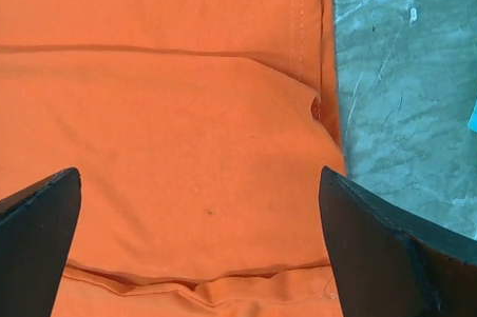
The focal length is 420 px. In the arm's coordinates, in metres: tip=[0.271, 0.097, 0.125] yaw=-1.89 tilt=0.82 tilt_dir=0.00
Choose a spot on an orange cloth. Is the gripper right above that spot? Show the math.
Orange cloth: at (146, 48)
Spot straight below the gripper: (264, 138)
Gap right in the picture ≈ -0.080 m
Gap up in the picture ≈ 0.056 m
Picture right, in the arm's axes = (cos(yaw), sin(yaw)) = (cos(-1.89), sin(-1.89)) = (-0.314, -0.949)
Picture up, in the arm's axes = (-sin(yaw), cos(yaw)) = (0.949, -0.314)
Move = gap right * picture right + gap up * picture up = -0.080 * (-0.314, -0.949) + 0.056 * (0.949, -0.314) = (0.078, 0.058) m
New position = tip + move = (0.271, 0.097) + (0.078, 0.058) = (0.349, 0.155) m
Distance to move = sqrt(0.078^2 + 0.058^2) = 0.097 m
Lined up (within 0.02 m)? 0.097 >= 0.02, so no
